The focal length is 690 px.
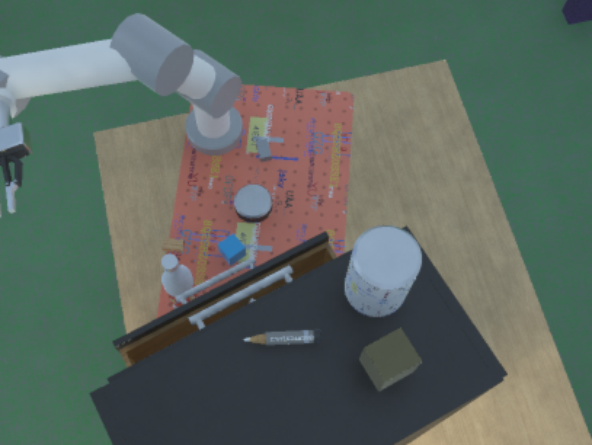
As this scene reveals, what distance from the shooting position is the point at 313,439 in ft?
2.499

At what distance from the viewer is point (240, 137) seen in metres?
1.618

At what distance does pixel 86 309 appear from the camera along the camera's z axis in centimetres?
234.6

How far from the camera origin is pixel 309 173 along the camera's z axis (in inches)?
62.84

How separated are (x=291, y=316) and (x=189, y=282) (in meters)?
0.551

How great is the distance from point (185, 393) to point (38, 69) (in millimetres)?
734

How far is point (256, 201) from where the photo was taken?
60.10 inches

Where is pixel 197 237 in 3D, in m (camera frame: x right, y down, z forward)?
(-0.219, 0.034, 1.527)

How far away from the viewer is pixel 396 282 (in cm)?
72.4

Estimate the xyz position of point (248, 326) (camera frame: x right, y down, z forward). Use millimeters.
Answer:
(-57, 124, 815)

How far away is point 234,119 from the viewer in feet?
5.286

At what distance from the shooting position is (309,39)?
2.821 m

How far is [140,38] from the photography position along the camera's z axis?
1.190 m

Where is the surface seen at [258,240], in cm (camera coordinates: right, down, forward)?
(-8.4, 4.0, 152.6)

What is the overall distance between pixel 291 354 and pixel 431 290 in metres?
0.187
